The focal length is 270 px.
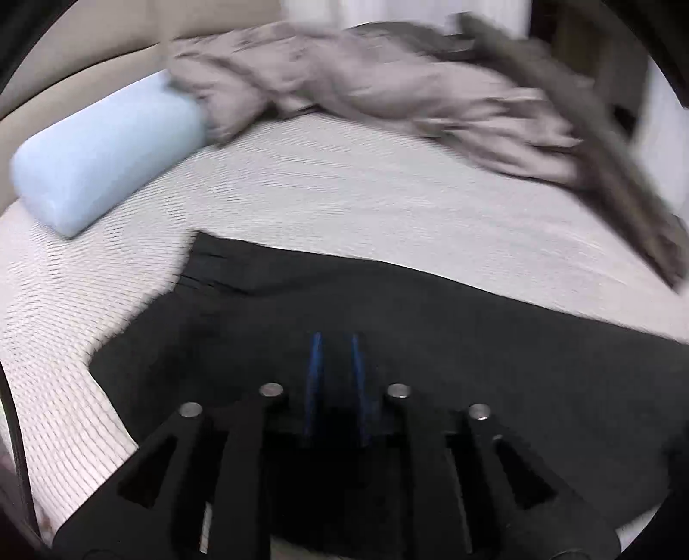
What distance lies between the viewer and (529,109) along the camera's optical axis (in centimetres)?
41.6

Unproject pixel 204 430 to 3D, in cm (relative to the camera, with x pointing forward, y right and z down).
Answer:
(5.8, -3.7, 4.1)

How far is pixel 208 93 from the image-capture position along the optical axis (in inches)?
14.98

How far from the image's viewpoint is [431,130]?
494 mm

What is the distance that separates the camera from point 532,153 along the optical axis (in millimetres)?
428

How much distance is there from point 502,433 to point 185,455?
83 millimetres

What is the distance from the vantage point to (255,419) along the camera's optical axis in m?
0.06

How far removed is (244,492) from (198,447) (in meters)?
0.02

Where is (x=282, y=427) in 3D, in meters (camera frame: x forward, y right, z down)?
(0.066, -0.016, 0.042)

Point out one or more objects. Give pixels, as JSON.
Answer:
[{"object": "bed", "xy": [345, 206]}]

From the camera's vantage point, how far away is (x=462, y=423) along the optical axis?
0.06m

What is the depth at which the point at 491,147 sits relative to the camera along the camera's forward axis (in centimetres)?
45.6

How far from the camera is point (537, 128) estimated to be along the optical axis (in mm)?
412

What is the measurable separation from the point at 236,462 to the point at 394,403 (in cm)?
4.8

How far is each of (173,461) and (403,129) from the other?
63.1cm
